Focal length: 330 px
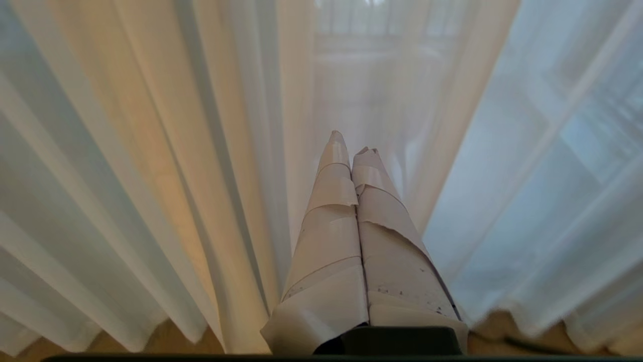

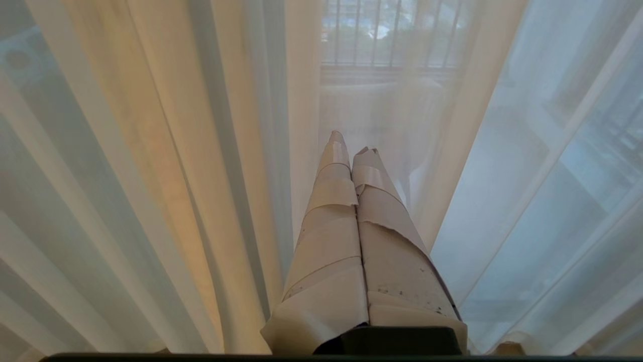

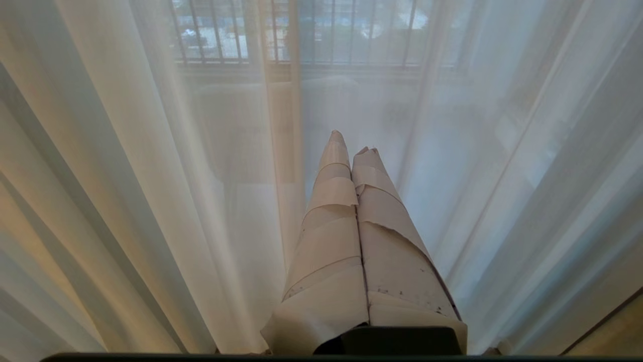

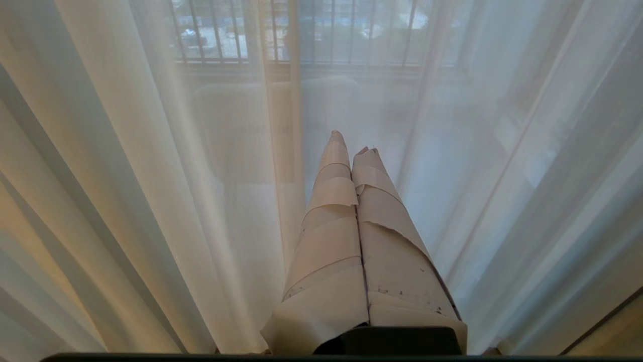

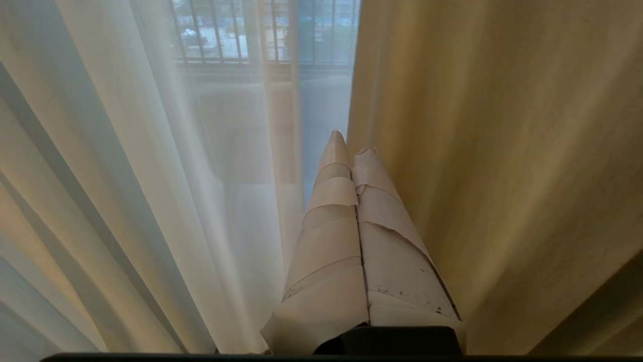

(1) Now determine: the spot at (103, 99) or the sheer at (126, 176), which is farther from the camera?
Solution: the sheer at (126, 176)
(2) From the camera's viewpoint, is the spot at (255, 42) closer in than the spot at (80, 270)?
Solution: yes
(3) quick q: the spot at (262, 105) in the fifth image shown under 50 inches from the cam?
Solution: yes
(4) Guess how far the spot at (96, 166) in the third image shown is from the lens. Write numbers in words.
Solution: twenty inches
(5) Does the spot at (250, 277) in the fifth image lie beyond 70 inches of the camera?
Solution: no
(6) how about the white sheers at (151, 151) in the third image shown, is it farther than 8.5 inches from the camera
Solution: yes
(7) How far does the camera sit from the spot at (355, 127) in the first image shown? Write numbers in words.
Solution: twenty-one inches
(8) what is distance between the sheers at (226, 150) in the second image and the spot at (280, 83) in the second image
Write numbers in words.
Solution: five inches
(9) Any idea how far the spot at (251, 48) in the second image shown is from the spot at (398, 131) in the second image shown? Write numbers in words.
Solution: eleven inches
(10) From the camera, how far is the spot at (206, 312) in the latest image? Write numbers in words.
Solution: thirty-five inches
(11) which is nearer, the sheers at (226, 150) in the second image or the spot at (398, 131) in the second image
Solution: the sheers at (226, 150) in the second image
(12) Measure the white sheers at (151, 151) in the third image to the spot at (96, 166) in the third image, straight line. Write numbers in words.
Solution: three inches
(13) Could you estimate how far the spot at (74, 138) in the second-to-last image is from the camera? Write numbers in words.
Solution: nineteen inches
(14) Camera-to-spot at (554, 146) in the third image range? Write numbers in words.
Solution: twenty-four inches
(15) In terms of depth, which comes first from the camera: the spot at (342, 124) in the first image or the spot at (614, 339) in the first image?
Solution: the spot at (342, 124) in the first image
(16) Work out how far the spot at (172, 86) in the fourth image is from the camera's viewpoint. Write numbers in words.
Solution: nineteen inches
